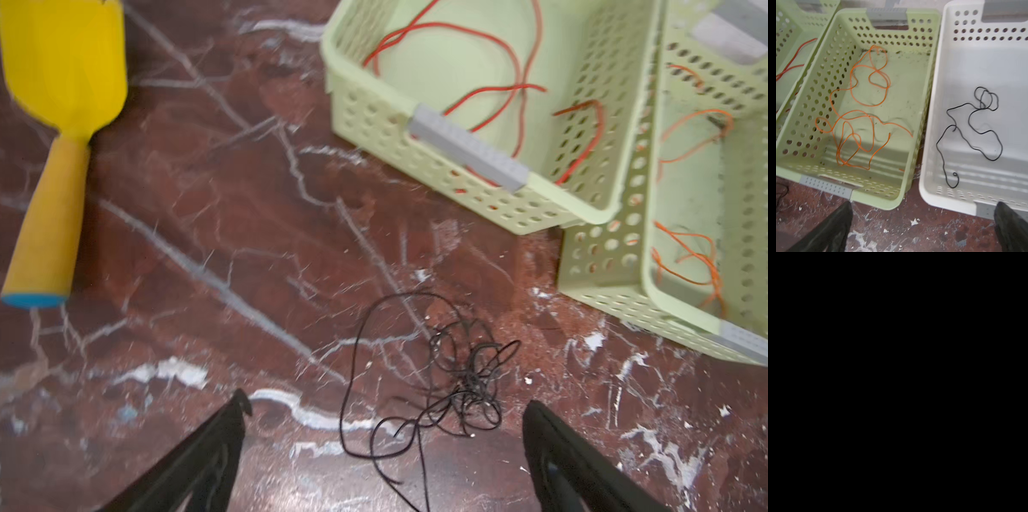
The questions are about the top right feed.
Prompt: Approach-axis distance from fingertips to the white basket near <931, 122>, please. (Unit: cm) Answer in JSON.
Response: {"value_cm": 10.6}

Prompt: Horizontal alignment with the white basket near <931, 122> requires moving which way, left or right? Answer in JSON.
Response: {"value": "right"}

